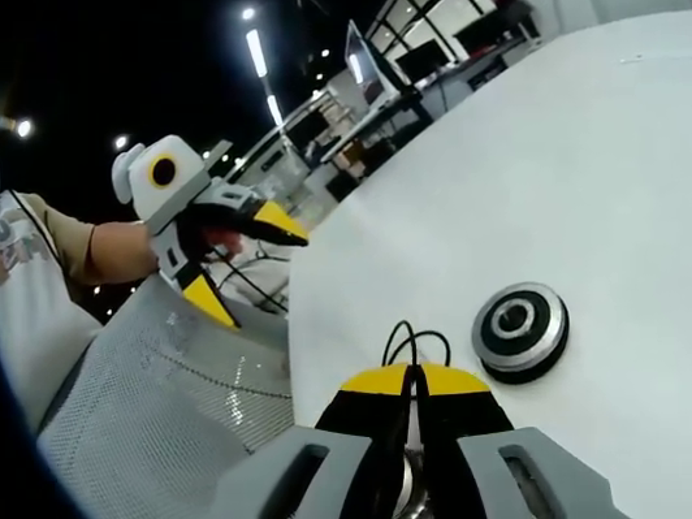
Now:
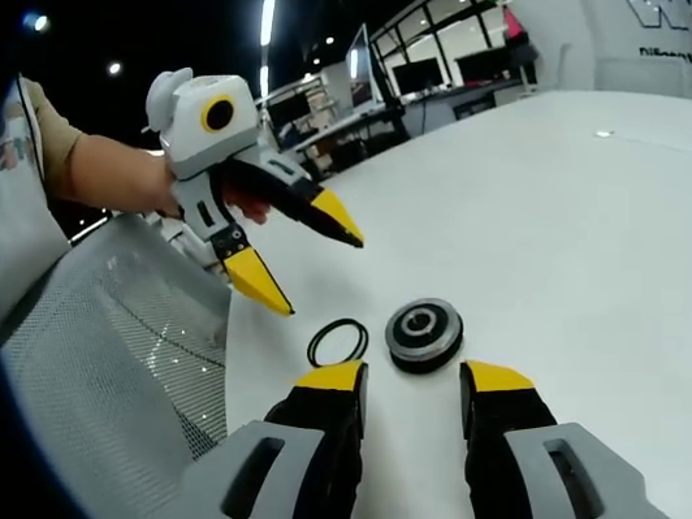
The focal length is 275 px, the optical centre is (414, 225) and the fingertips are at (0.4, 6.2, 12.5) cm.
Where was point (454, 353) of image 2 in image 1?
[562, 350]
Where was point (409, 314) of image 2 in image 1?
[498, 309]
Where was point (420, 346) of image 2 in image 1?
[522, 351]
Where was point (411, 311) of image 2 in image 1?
[500, 305]
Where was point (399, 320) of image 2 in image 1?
[487, 320]
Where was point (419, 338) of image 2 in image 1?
[518, 341]
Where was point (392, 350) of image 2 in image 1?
[484, 360]
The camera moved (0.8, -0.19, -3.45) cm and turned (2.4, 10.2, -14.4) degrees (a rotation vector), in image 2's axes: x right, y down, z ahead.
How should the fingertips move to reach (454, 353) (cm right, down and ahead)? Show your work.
Same point in image 1: (562, 350)
Lens distortion: too large to triangulate
Estimated depth: about 13.3 cm
Right of the camera: about 2.1 cm
Down from the camera: about 6.8 cm
From the fingertips = (right, down, depth) - fingertips = (2.1, 6.8, 13.3) - (0.4, 6.2, 12.5) = (1.7, 0.6, 0.8) cm
Between the fingers? maybe
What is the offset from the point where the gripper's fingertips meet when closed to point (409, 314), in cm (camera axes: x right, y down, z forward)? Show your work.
Same point in image 1: (498, 309)
Lens distortion: too large to triangulate
Estimated depth: about 15.0 cm
Right of the camera = (x - centre x) * depth / focal length = (409 - 414) * 15.0 / 275 = -0.3 cm
Down from the camera = (y - centre y) * depth / focal length = (314 - 225) * 15.0 / 275 = 4.9 cm
From the fingertips = (right, down, depth) - fingertips = (-0.3, 4.9, 15.0) - (0.4, 6.2, 12.5) = (-0.7, -1.3, 2.5) cm
Between the fingers? no
